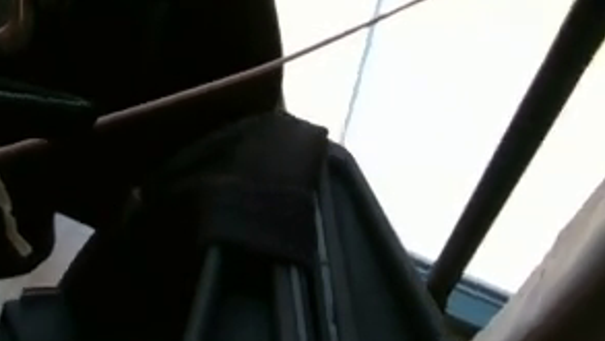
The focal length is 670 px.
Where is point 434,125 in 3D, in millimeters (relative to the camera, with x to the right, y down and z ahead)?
(229, -80, 1200)

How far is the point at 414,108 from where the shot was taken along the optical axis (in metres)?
1.194

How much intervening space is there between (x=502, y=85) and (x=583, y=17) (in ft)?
2.640

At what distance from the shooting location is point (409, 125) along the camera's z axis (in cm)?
122.3

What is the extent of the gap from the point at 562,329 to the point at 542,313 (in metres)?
0.039

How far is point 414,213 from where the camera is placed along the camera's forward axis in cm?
138.9

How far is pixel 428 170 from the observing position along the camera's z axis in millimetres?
1287

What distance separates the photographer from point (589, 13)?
309 mm

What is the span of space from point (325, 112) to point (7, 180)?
30.67 inches

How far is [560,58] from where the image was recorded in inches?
12.99

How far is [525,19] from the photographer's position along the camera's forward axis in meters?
0.995

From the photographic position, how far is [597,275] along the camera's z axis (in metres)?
0.824

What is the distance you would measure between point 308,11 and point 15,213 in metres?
0.678

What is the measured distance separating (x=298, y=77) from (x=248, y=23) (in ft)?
2.270

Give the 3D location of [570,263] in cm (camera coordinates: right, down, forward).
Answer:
(33.5, 11.6, 87.2)

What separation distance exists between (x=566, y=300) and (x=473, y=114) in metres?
0.379

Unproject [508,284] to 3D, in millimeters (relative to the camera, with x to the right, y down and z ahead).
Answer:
(420, 232, 1411)

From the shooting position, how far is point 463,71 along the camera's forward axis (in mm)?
1100
